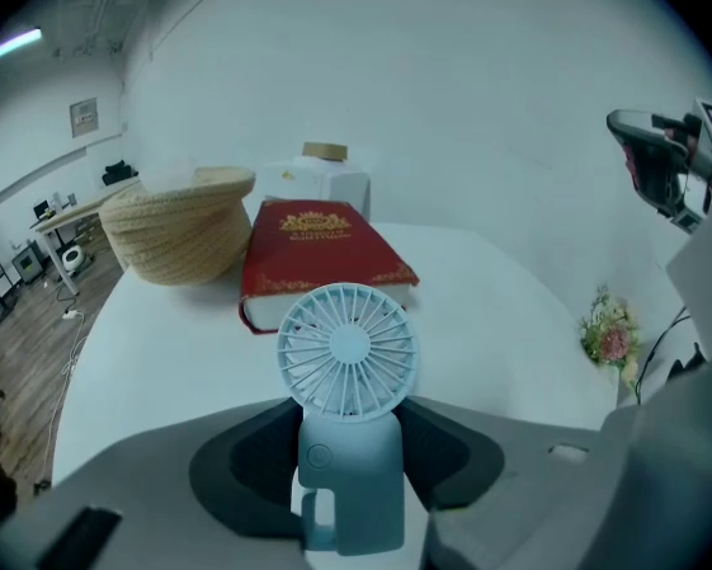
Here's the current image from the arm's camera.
Input: the depth at the small light-blue hand fan at column 345, row 353 (cm)? No need to be exact. Digits only.
Output: 9
Input: Which one is closer up, point column 387, row 367 or point column 236, row 343?
Output: point column 387, row 367
Input: I want to know how far point column 444, row 368 is from the camera. Measure in cm. No need to be exact. Digits only.
Output: 19
